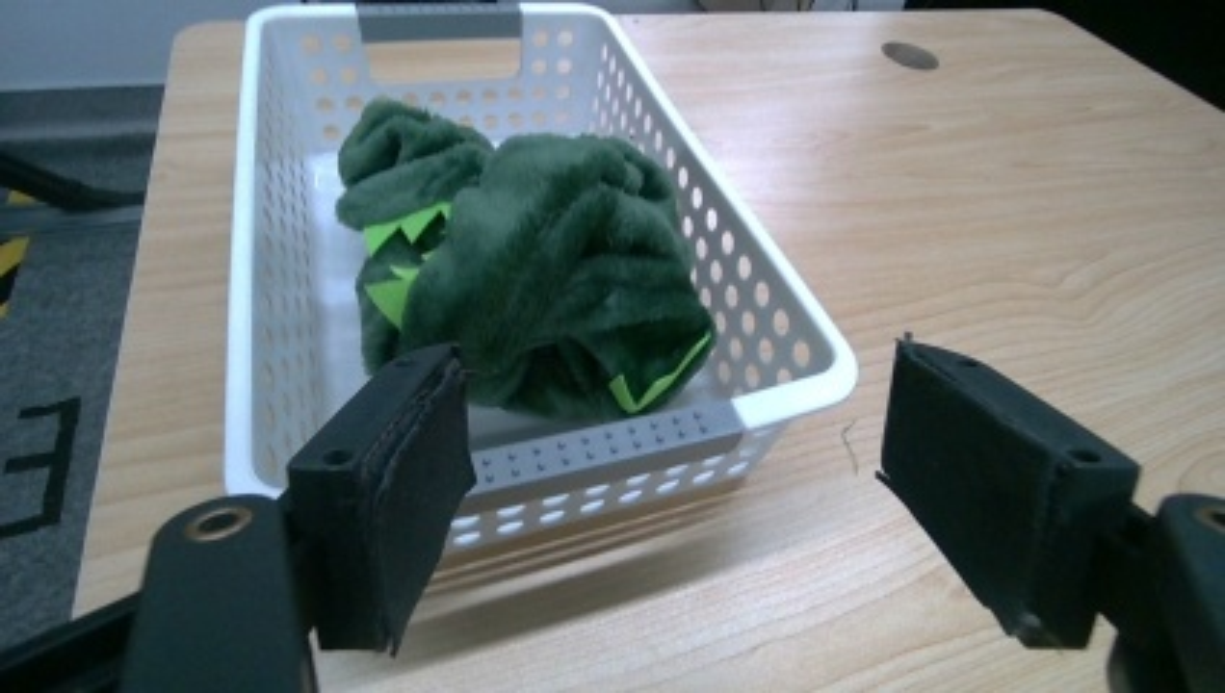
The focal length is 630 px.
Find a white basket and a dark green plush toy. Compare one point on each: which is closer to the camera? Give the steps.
White basket: at (559, 472), depth ≈ 15.4 cm
Dark green plush toy: at (530, 267), depth ≈ 18.5 cm
Depths: 15.4 < 18.5
Answer: white basket
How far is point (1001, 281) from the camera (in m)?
0.345
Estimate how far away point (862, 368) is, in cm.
29.0
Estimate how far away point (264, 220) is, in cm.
21.0
